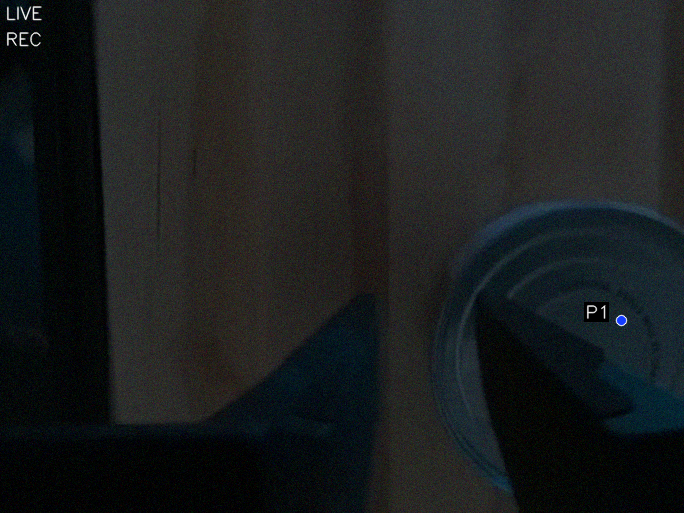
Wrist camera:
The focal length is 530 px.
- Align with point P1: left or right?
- Right, as far as I can tell.
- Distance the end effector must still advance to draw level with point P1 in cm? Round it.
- 3 cm or so.
